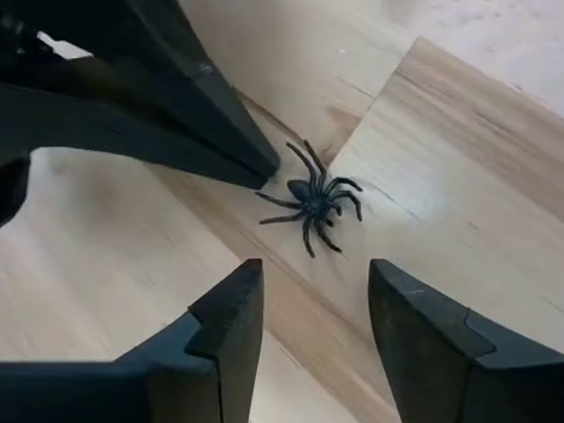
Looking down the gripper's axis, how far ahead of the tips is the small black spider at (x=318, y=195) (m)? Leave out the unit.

0.018

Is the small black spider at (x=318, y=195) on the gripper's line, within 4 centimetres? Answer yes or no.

yes

